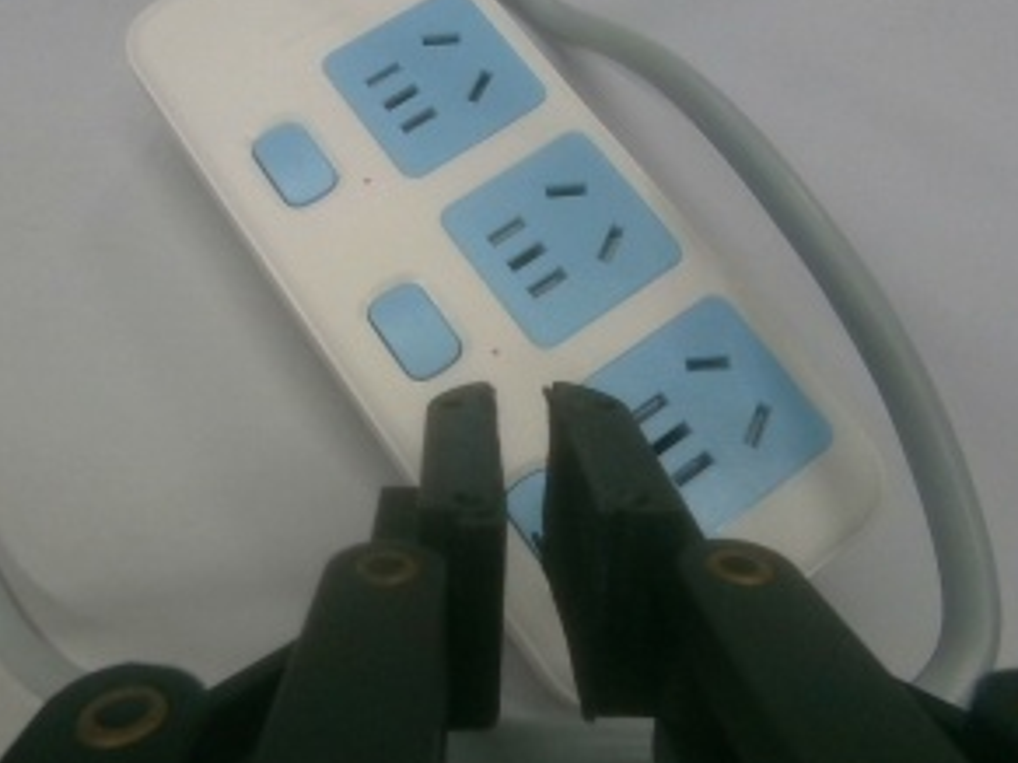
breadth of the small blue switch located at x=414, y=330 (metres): 0.01
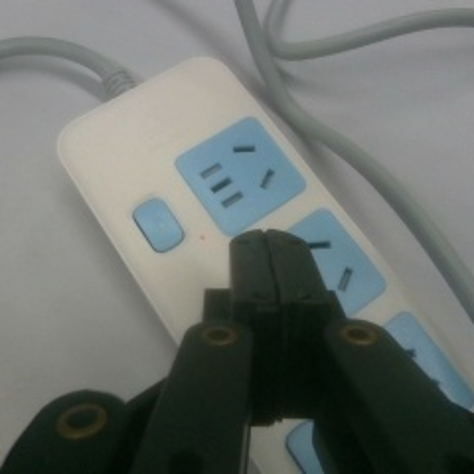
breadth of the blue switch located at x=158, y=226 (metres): 0.01
